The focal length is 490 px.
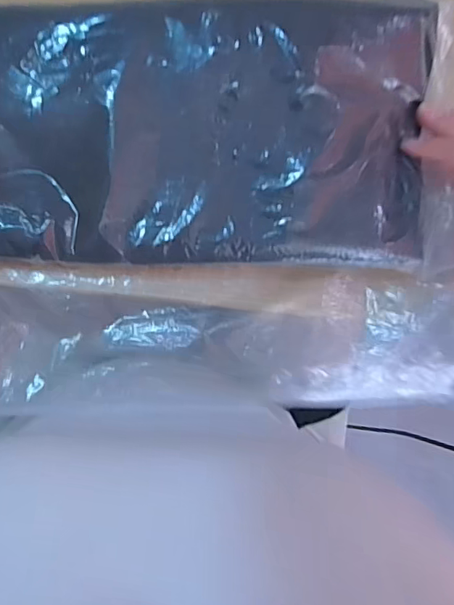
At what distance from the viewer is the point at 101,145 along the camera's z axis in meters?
0.30

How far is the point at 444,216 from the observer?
35.4cm

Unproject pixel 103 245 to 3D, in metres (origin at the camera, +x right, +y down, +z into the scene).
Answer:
(-0.083, -0.038, 0.309)

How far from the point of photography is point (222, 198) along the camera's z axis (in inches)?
12.54

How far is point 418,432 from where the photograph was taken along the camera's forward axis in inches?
22.04

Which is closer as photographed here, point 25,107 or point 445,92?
point 25,107

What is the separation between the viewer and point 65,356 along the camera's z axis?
0.34 m

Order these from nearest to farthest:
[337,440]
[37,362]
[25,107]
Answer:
[25,107] < [37,362] < [337,440]

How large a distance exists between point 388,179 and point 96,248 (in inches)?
7.49

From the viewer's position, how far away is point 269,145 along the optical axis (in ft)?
1.04

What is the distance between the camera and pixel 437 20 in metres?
0.34

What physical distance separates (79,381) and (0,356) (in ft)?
0.20

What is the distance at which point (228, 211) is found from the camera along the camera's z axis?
1.049 feet

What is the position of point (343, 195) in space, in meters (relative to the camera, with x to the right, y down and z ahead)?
(0.066, -0.068, 0.328)

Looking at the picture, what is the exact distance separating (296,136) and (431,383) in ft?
0.67

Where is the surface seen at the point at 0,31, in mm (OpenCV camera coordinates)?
(-147, -177, 283)

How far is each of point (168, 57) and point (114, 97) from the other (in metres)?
0.04

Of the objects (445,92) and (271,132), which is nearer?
(271,132)

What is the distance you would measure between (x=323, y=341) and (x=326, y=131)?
5.63 inches

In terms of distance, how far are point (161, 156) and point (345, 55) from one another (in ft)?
0.41

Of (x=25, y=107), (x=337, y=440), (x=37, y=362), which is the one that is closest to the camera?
(x=25, y=107)

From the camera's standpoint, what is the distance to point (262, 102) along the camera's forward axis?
1.014ft

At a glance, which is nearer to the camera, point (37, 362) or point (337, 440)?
point (37, 362)
